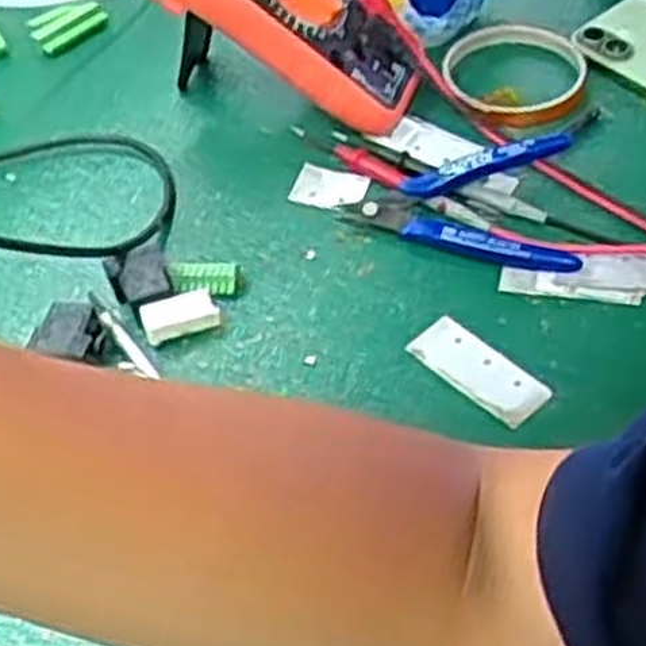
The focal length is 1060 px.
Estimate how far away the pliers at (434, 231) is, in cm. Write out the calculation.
Edge pixels: (357, 216), (581, 267)
Actual size across the view: about 11.6 cm
Size in the image = sqrt((581 - 357)^2 + (267 - 216)^2) = 230 px
Distance from the camera = focal length * actual size / size in the image = 1060 * 11.6 / 230 = 53.5 cm
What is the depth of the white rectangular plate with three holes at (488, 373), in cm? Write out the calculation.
Edge pixels: (421, 332), (536, 413)
Actual size across the view: about 6.5 cm
Size in the image = sqrt((536 - 421)^2 + (413 - 332)^2) = 141 px
Distance from the camera = focal length * actual size / size in the image = 1060 * 6.5 / 141 = 48.9 cm
